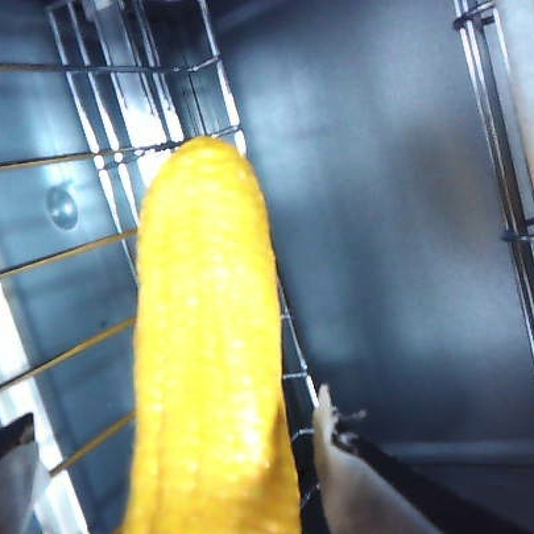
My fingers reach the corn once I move 7 millimetres to the right, 5 millimetres up and 7 millimetres forward.
